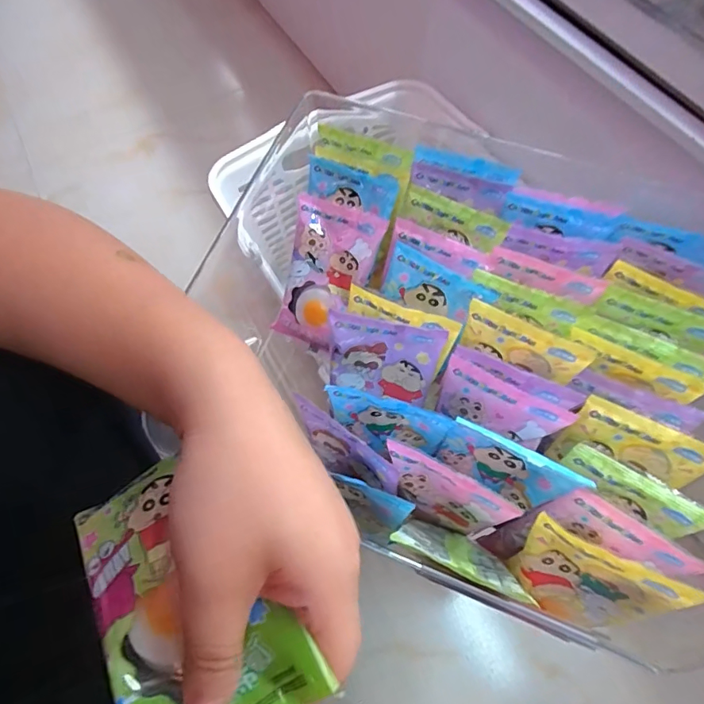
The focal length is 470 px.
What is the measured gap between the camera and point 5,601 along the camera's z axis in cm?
25.8

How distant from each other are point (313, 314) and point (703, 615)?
559 millimetres

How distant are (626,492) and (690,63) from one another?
1.077ft

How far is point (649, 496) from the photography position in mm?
271

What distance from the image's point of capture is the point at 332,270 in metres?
0.387

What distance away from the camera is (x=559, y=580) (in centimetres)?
27.8

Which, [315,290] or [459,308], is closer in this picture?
[459,308]

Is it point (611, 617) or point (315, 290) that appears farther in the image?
point (315, 290)

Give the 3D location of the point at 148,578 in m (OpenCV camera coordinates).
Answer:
(-0.078, 0.086, 0.175)

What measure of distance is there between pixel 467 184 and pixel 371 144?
0.257ft

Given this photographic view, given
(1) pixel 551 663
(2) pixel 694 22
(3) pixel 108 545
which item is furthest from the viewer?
(1) pixel 551 663

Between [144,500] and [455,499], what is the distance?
17.5 centimetres

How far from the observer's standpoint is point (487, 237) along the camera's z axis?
340 mm

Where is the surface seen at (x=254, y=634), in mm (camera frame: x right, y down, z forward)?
(-34, 98, 161)

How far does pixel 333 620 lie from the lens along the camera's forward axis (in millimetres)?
156

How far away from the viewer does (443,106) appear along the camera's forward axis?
23.19 inches

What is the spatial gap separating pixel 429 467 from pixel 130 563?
16.1cm

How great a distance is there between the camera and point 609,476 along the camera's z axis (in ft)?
0.910

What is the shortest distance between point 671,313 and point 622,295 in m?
0.032

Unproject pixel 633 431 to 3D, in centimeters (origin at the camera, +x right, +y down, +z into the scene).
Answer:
(16.9, 4.7, 28.6)

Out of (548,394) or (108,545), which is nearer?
(108,545)

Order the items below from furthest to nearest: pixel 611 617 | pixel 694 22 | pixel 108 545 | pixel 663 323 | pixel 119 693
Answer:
pixel 694 22 → pixel 663 323 → pixel 611 617 → pixel 108 545 → pixel 119 693

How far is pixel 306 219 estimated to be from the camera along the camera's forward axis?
38.1cm
